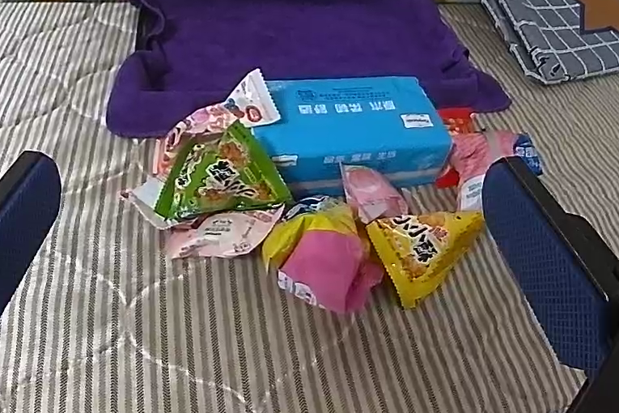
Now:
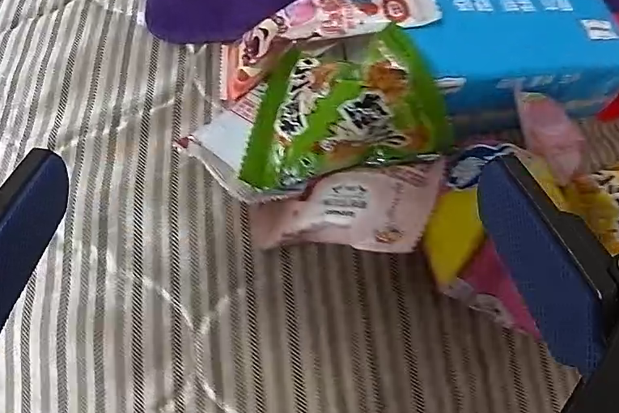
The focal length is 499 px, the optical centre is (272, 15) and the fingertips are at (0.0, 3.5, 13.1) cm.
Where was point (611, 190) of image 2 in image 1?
[406, 227]
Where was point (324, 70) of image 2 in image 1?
[204, 149]
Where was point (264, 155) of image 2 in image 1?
[170, 200]
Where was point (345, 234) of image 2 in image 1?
[217, 247]
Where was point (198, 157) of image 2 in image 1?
[134, 204]
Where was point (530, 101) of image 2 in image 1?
[351, 171]
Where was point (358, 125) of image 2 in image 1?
[218, 179]
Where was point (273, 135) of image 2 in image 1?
[175, 188]
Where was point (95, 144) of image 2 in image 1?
[71, 198]
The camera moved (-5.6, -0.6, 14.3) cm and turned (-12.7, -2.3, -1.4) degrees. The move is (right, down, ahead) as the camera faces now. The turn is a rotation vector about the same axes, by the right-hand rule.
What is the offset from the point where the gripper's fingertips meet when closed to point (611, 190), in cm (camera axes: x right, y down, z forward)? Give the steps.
Same point in image 1: (406, 227)
Lens distortion: too large to triangulate
Estimated depth ~ 17.9 cm
Right of the camera ~ 15.4 cm
Down from the camera ~ 8.0 cm
Offset = (right, down, depth) - fingertips = (15.4, 8.0, 17.9) - (0.0, 3.5, 13.1) = (15.4, 4.5, 4.8) cm
Between the fingers? no
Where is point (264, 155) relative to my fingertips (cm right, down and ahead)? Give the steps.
Same point in image 1: (170, 200)
Lens distortion: too large to triangulate
Estimated depth ~ 19.7 cm
Right of the camera ~ -0.3 cm
Down from the camera ~ 5.7 cm
Offset = (right, down, depth) - fingertips = (-0.3, 5.7, 19.7) - (0.0, 3.5, 13.1) = (-0.3, 2.2, 6.6) cm
Between the fingers? no
